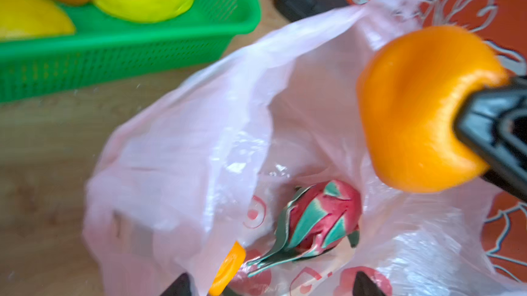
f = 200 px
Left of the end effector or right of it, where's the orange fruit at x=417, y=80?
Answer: Right.
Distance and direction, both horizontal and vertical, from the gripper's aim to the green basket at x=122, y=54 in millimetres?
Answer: Left: 156mm; up: 90mm.
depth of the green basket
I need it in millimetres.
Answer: Approx. 216mm.
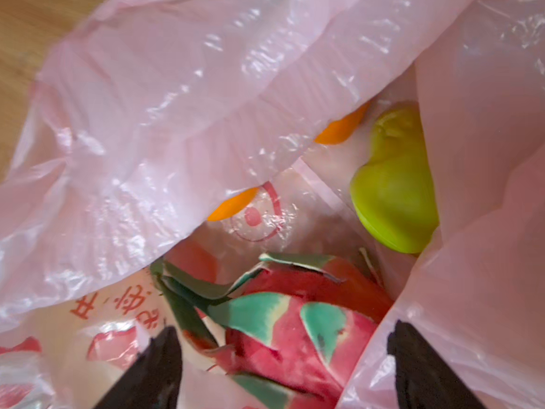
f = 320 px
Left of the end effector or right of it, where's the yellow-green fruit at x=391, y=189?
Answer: Right.
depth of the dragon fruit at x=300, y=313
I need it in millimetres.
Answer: Approx. 155mm.
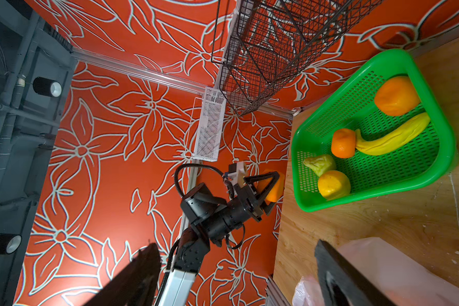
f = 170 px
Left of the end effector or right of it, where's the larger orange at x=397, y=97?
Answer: Right.
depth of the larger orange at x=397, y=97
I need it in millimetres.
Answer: Approx. 350mm.
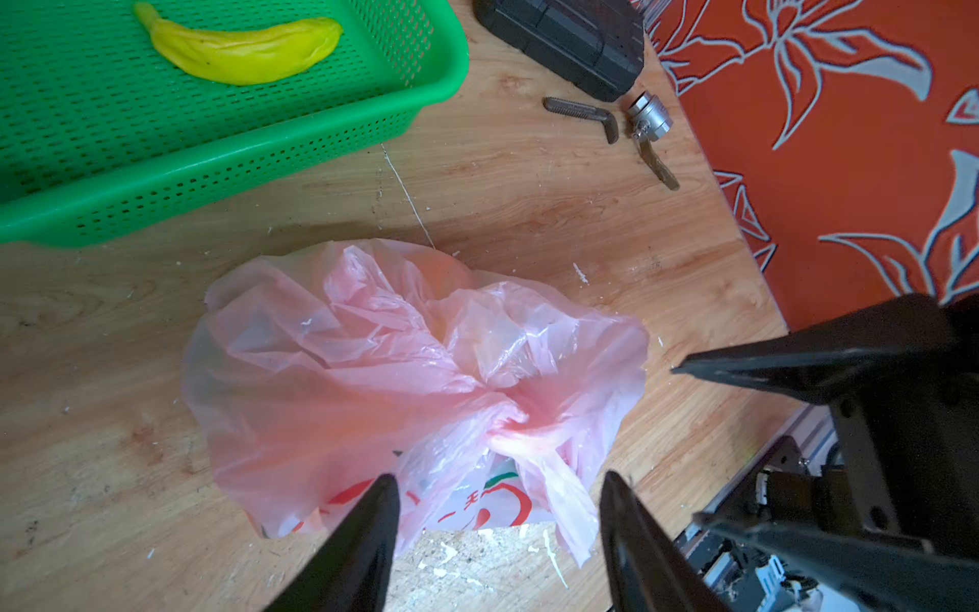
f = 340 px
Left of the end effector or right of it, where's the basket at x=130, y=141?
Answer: Left.
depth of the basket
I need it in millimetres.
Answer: Approx. 262mm.
